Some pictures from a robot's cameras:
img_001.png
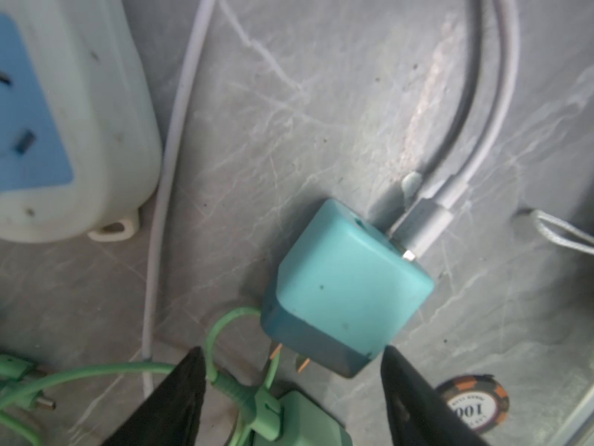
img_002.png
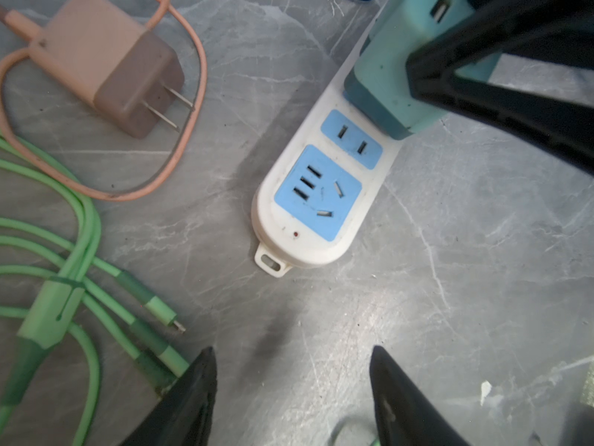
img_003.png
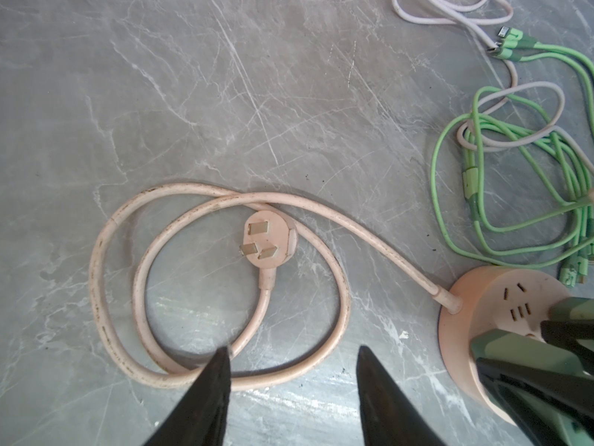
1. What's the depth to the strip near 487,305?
The camera is 17.4 centimetres from the strip near 487,305.
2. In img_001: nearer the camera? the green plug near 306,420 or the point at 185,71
The point at 185,71 is closer to the camera.
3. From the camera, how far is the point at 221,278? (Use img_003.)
Around 17.7 centimetres.
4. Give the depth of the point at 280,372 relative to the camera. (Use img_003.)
17.5 centimetres.
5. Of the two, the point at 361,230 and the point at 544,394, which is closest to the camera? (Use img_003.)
Pretty sure it's the point at 544,394.
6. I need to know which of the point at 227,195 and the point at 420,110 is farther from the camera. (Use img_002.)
The point at 227,195 is more distant.
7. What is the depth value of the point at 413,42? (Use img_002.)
About 8.7 centimetres.
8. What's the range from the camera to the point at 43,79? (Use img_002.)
About 12.4 centimetres from the camera.
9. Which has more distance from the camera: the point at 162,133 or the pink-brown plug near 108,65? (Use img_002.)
The point at 162,133, by depth.
